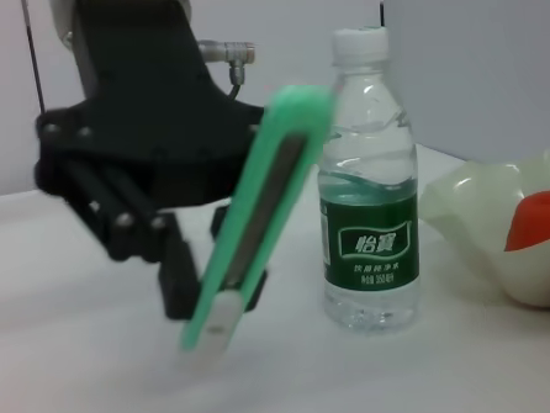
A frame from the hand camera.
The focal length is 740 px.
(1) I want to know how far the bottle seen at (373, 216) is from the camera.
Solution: roughly 42.3 centimetres
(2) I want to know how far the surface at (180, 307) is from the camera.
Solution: roughly 26.6 centimetres
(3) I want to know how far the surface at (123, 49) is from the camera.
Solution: roughly 31.0 centimetres
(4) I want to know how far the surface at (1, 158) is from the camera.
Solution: roughly 81.4 centimetres
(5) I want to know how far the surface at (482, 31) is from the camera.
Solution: roughly 73.3 centimetres
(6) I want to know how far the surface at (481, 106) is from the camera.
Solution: roughly 75.8 centimetres
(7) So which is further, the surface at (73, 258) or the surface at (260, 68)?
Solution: the surface at (260, 68)
